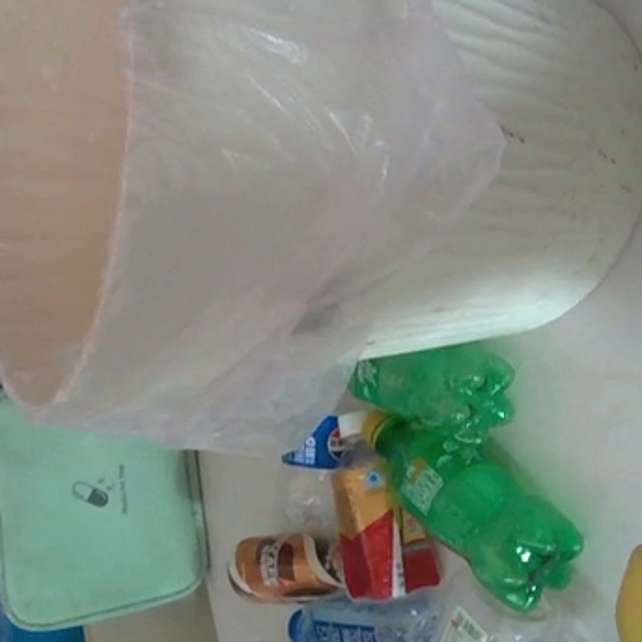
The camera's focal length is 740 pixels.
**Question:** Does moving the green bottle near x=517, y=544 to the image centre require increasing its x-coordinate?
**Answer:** No

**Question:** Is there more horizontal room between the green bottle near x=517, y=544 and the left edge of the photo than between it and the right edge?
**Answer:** Yes

